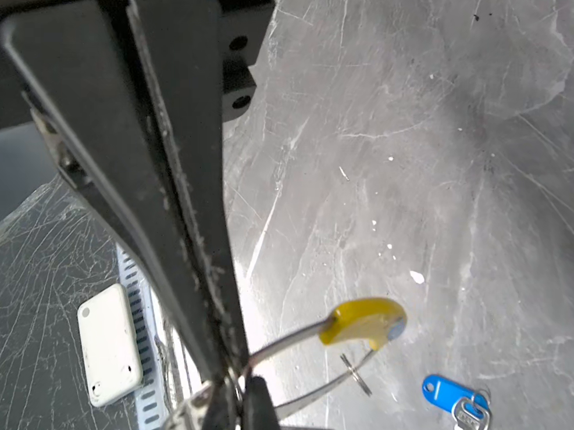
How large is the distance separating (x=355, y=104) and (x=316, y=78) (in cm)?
6.4

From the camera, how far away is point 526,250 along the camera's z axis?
38.1 cm

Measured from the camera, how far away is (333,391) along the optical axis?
386 mm

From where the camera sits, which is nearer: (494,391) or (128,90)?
(128,90)

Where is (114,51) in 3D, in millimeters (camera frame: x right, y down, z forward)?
(-36, -32, 75)

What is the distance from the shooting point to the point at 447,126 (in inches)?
17.09

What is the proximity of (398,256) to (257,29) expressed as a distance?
1.058ft

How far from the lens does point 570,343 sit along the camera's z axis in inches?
13.92

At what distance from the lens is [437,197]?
415 mm

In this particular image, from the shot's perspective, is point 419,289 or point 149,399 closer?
point 419,289

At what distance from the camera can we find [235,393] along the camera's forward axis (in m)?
0.089

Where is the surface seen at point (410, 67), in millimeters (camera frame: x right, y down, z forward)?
(142, -164, 467)

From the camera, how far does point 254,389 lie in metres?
0.086

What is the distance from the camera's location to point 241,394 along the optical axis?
89 millimetres

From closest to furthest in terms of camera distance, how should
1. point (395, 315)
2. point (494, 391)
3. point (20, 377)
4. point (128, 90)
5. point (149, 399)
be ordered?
point (128, 90) < point (395, 315) < point (494, 391) < point (149, 399) < point (20, 377)

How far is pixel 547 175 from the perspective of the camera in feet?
1.295

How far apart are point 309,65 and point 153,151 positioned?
46.6 cm

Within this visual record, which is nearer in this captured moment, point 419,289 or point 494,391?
point 494,391

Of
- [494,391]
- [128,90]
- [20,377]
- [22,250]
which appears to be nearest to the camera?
[128,90]

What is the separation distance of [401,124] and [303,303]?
0.213 meters

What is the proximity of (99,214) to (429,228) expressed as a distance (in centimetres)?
36.6

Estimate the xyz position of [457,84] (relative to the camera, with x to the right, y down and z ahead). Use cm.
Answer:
(18.3, -13.6, 44.6)

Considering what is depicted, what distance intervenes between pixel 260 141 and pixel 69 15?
42.5cm
